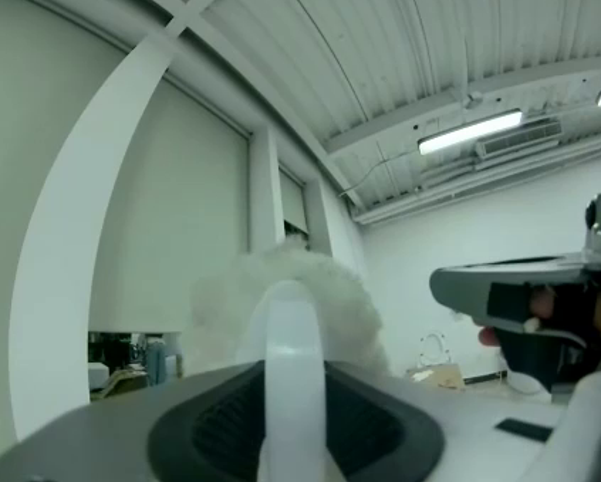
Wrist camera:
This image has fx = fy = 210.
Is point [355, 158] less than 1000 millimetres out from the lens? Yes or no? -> No.
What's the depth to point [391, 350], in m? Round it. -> Around 2.46 metres.
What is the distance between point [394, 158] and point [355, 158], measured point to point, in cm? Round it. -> Around 46 centimetres.
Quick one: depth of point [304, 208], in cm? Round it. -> Around 223 centimetres.
